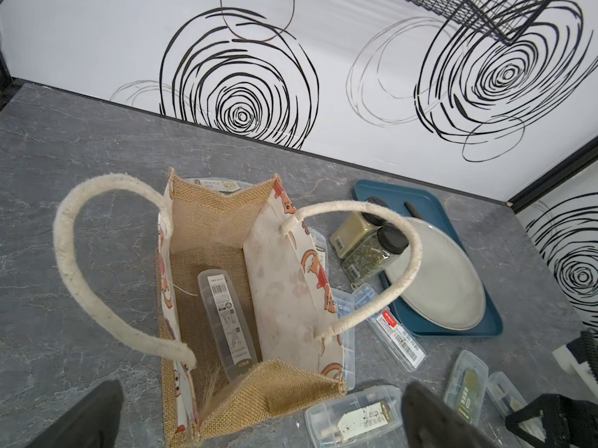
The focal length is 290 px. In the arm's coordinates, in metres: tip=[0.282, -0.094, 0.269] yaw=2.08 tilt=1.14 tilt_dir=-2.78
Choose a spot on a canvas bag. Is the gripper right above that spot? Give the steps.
Canvas bag: pixel (242, 233)
Where the gripper would land: (204, 425)
Offset right in the image ≈ 0.039 m
Offset up in the image ≈ 0.208 m
Image right, in the arm's axes = (cos(yaw), sin(yaw)) = (cos(2.08), sin(2.08)) = (-0.487, 0.873)
Image up, in the arm's axes = (-sin(yaw), cos(yaw)) = (-0.873, -0.487)
Move = offset right * image right + offset up * image up = 0.039 * (-0.487, 0.873) + 0.208 * (-0.873, -0.487) = (-0.201, -0.067) m
Target = tip + move = (0.282, -0.094) + (-0.201, -0.067) = (0.081, -0.161) m
Distance to move = sqrt((-0.201)^2 + (-0.067)^2) = 0.212 m
Lined up (within 0.02 m)? 0.212 >= 0.02, so no
